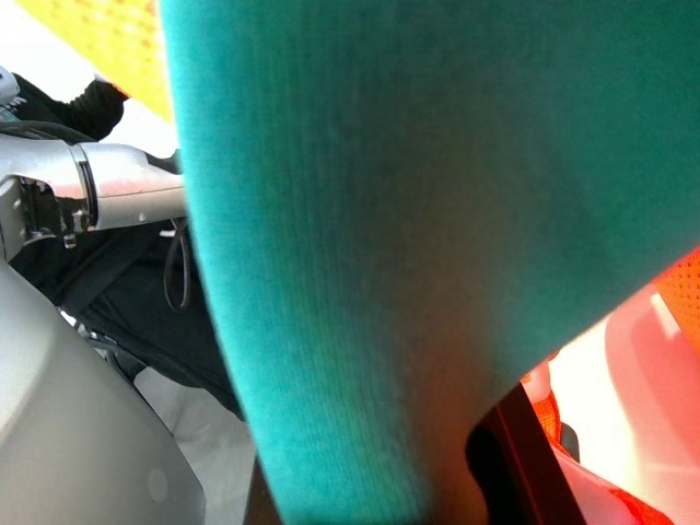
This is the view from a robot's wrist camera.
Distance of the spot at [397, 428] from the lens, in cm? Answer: 5.4 cm
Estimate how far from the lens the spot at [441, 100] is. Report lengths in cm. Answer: 5.1 cm
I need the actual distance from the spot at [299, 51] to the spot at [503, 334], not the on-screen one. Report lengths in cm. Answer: 4.6 cm
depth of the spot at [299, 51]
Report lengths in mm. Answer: 44 mm
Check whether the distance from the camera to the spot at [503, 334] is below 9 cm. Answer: Yes
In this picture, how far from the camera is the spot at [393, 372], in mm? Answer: 53 mm
